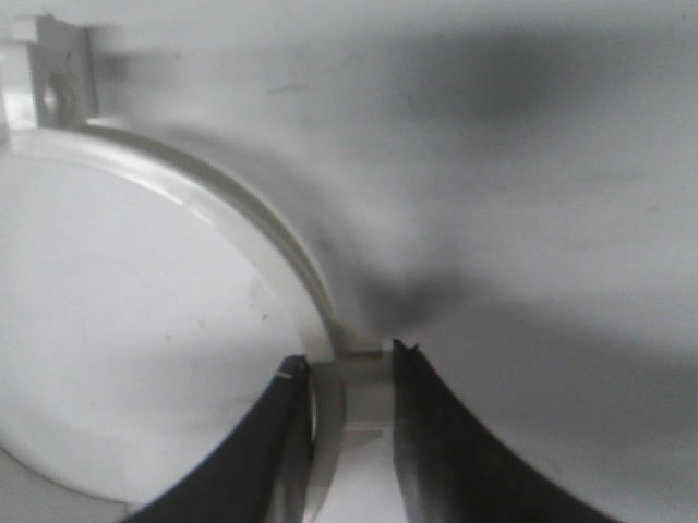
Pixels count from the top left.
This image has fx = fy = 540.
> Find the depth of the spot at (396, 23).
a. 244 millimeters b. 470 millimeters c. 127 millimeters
c
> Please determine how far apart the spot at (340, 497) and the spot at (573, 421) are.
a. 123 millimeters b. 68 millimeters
b
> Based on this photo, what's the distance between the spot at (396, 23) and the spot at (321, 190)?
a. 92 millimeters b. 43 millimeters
b
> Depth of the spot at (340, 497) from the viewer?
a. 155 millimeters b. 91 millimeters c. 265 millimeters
a
